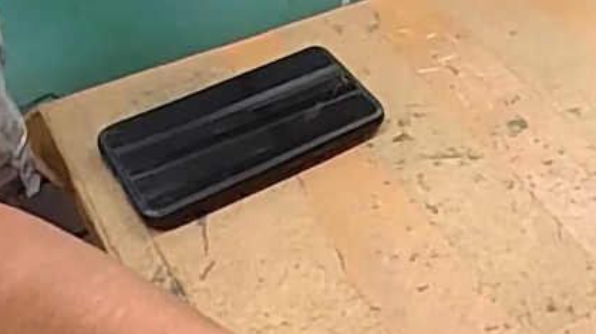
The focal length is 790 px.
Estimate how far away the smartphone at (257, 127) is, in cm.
46.9
